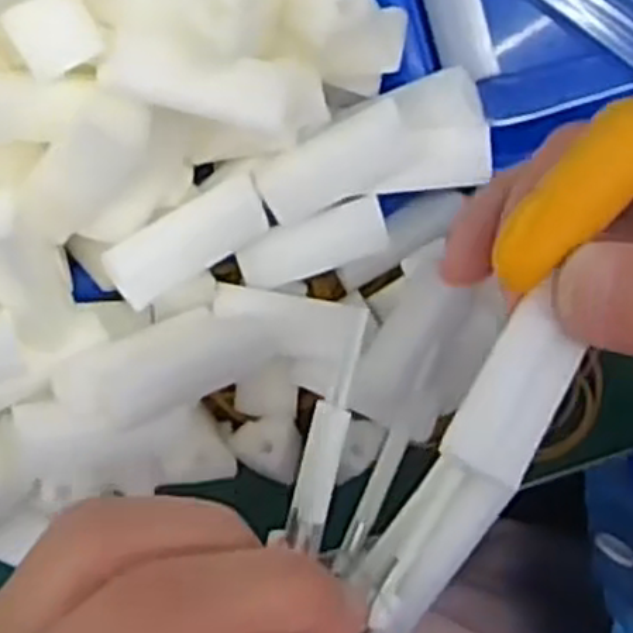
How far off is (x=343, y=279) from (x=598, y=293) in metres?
0.134

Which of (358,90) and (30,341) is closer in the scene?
(30,341)

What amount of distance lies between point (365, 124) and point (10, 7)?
10.3 centimetres

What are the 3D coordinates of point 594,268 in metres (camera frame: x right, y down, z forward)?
(0.056, -0.010, 0.200)

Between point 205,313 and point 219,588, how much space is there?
4.82 inches

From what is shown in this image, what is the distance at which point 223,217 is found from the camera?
28.6 centimetres

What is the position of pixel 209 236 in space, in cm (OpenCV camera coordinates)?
(-3.0, -2.2, 28.6)

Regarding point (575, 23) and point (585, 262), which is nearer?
point (585, 262)

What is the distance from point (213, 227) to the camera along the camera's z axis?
286 mm

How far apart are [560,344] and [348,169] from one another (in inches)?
4.32

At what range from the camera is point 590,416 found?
0.359 metres

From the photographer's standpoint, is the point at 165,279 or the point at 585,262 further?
the point at 165,279

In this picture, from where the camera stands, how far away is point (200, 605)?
184 millimetres

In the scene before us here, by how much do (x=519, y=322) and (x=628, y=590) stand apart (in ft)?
0.739

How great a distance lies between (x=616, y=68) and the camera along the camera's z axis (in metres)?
0.341

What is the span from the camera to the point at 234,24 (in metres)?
0.238

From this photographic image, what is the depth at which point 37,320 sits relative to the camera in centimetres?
27.7

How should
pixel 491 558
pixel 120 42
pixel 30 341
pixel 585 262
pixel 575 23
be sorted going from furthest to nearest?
pixel 491 558
pixel 575 23
pixel 30 341
pixel 120 42
pixel 585 262

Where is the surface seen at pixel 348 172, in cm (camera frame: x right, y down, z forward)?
(1.0, -4.2, 29.7)

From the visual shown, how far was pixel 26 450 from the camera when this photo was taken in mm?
286

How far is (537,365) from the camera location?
0.207 meters

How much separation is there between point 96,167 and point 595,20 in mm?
183

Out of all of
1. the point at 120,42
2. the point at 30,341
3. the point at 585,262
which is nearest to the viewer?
the point at 585,262
